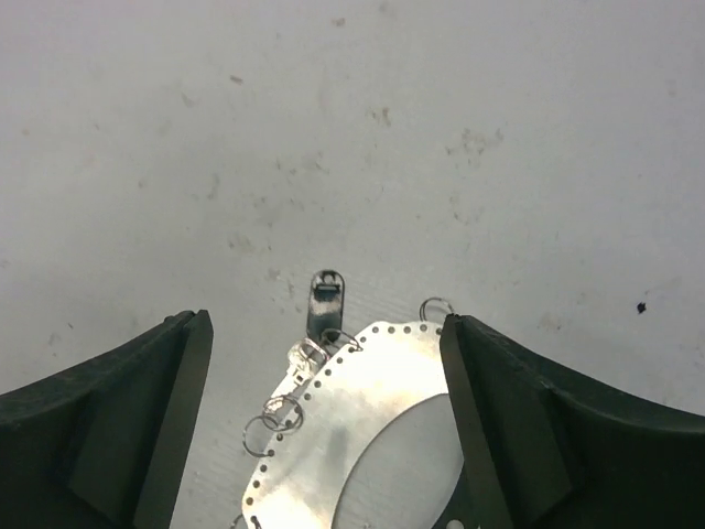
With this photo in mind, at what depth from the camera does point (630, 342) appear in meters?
0.272

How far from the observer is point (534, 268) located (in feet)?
0.961

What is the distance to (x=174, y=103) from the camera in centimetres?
38.0

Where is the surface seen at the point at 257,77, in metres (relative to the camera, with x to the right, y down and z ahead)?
(-0.075, -0.147, 0.373)

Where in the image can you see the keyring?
(372, 402)

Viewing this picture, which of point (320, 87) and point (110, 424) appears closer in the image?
point (110, 424)

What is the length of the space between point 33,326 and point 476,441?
0.344 m

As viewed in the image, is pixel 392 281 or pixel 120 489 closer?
pixel 120 489

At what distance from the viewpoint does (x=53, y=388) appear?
8.3cm

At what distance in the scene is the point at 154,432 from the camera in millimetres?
105

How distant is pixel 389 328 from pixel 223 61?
10.16 inches

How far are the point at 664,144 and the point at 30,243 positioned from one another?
45.6cm

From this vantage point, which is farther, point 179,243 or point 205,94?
point 205,94

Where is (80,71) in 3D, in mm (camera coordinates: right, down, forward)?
(-240, -171, 410)

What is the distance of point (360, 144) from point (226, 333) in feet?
0.523

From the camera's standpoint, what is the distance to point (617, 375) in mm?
268

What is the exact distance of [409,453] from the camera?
273 millimetres

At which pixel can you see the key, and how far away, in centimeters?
(300, 357), 30.0 centimeters

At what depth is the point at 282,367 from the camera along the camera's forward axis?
300mm
